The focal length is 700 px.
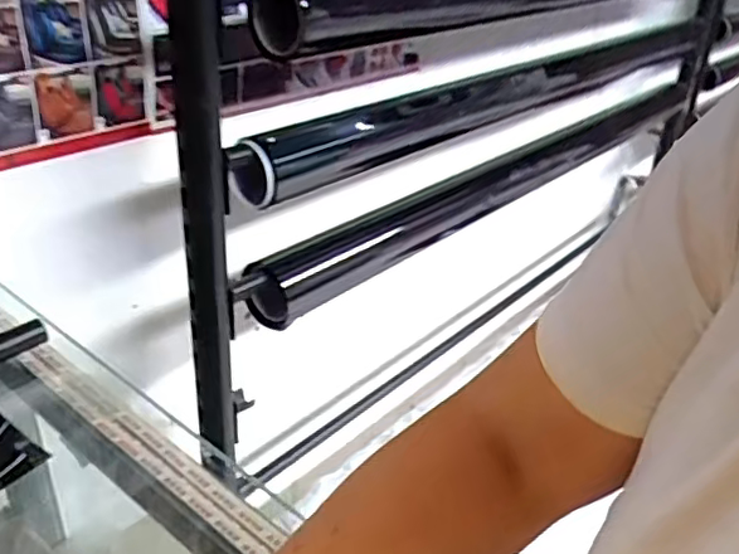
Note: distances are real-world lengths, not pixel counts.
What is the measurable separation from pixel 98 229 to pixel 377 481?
0.639m

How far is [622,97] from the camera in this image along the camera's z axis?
1740 mm

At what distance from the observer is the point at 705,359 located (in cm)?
24.8

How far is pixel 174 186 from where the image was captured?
92.0cm

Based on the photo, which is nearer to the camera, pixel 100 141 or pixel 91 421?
pixel 91 421

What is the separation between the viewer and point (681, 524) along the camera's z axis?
0.240 m

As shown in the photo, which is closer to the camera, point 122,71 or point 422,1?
point 122,71

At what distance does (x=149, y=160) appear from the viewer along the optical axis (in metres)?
0.877

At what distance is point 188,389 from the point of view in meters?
1.057

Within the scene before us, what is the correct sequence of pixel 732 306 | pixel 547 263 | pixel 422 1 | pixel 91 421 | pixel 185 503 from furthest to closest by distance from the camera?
pixel 547 263
pixel 422 1
pixel 91 421
pixel 185 503
pixel 732 306

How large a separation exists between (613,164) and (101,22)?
1700 mm

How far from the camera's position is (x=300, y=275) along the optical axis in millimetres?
942

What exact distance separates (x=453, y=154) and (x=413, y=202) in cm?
23.7

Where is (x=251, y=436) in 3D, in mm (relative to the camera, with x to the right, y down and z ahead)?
(-215, 289, 1268)

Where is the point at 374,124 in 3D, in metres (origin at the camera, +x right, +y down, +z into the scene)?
(0.007, -0.207, 0.945)

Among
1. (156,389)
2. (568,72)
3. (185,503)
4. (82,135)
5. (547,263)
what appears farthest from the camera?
(547,263)

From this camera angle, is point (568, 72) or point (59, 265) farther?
point (568, 72)

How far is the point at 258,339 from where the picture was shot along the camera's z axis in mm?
1165

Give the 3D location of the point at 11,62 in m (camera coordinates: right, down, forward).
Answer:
(-0.357, -0.214, 0.699)

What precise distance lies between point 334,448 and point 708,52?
4.738ft

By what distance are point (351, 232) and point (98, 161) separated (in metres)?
0.360

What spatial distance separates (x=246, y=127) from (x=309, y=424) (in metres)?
0.628

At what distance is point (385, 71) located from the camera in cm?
111.3
